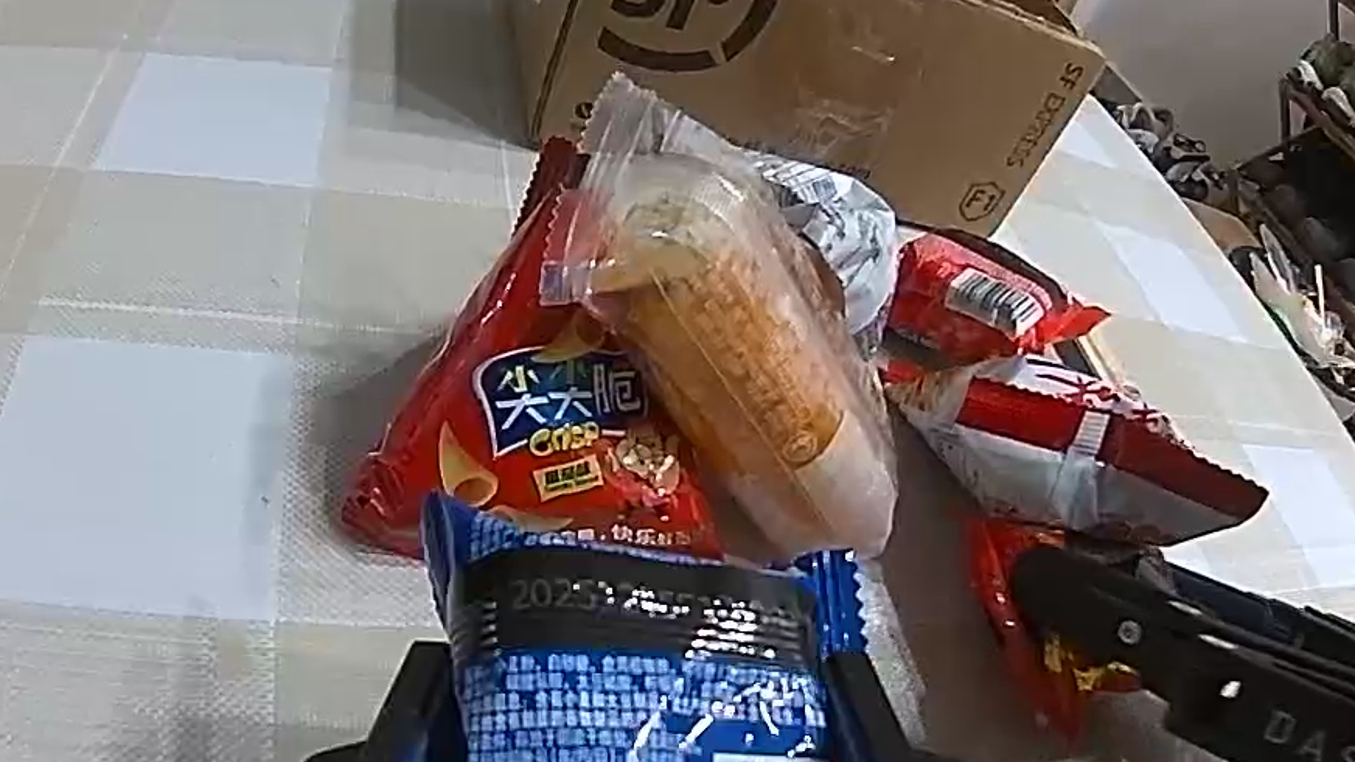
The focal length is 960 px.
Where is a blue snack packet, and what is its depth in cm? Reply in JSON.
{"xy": [645, 716], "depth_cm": 9.8}
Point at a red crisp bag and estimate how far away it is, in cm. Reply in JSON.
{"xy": [532, 422], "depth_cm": 19.6}
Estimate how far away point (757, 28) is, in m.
0.335
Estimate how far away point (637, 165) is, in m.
0.190
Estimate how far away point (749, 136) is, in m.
0.370
